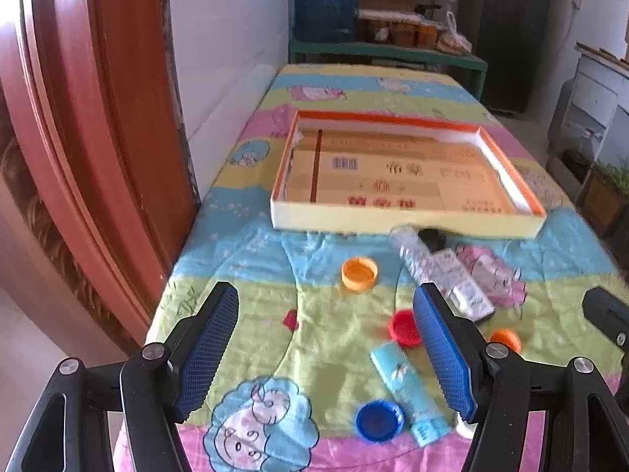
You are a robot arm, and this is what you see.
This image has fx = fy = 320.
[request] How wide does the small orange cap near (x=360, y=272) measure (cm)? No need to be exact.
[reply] 3 cm
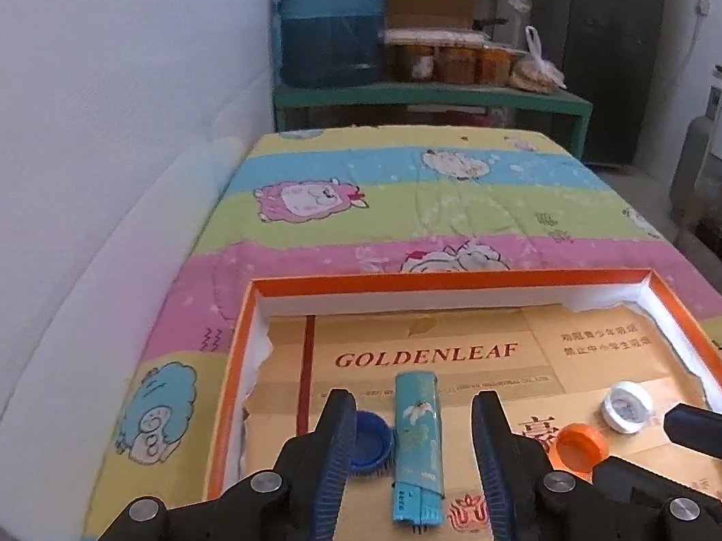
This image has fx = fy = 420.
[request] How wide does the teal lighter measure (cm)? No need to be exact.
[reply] 2 cm
